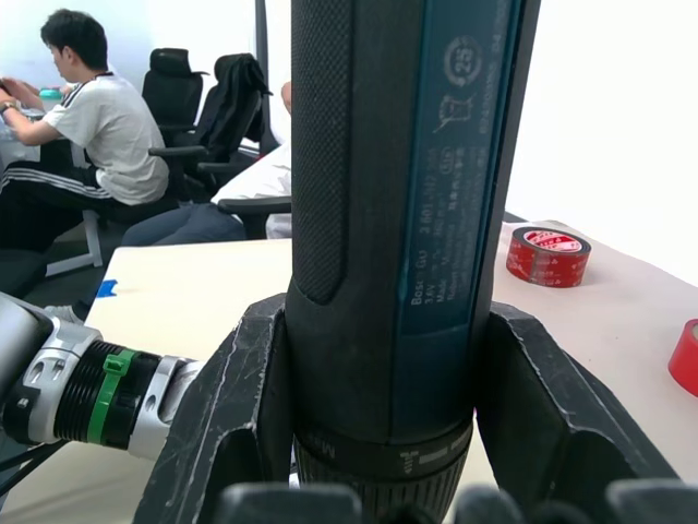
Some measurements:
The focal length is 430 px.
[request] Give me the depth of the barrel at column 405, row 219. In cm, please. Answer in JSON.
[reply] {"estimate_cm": 5.7}
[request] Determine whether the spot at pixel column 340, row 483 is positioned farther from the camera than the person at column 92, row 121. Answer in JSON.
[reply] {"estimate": false}
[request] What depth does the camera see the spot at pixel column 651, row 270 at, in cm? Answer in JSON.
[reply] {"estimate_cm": 62.1}
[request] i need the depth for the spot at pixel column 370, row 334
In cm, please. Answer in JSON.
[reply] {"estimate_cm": 6.3}
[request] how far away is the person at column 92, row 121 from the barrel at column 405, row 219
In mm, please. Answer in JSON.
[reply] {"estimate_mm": 1969}
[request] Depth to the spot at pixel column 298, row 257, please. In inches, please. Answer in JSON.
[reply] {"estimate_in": 2.7}
